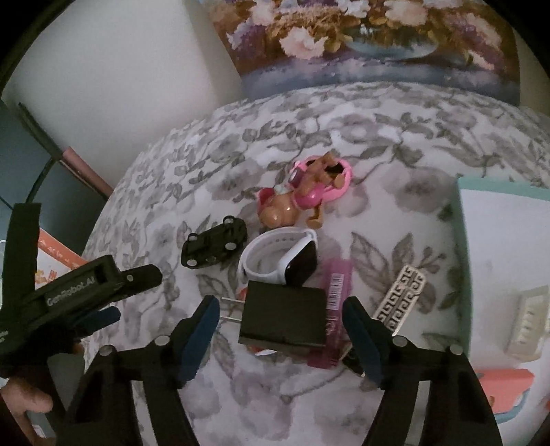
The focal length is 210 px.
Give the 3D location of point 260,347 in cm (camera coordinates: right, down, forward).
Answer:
(-1.3, 7.4, 13.3)

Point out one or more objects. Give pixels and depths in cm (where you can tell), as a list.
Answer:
- white smartwatch [278,256]
- patterned clip [400,297]: 11.7 cm
- black toy car [215,247]: 19.0 cm
- black plug adapter [284,316]: 11.8 cm
- pink dog toy [303,192]: 15.6 cm
- teal tray [462,192]

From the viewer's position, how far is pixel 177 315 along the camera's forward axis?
19.8cm

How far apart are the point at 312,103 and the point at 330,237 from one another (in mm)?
251

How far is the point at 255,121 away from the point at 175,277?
0.922ft

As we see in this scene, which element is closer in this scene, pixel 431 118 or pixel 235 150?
pixel 431 118

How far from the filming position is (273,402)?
12.7 cm

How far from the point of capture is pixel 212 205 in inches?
10.02

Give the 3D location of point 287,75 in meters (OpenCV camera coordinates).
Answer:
(0.016, -0.323, 0.316)

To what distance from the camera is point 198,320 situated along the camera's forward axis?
8.5cm

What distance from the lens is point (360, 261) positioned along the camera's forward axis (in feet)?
0.51

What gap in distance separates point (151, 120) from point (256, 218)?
67.9cm

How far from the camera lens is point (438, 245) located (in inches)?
5.21

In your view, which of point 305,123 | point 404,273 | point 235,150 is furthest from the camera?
point 235,150

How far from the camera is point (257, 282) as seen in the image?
5.00 inches

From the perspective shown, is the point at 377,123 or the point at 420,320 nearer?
the point at 420,320

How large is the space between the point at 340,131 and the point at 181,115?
55.0 centimetres

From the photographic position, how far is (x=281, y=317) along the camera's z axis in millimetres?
117
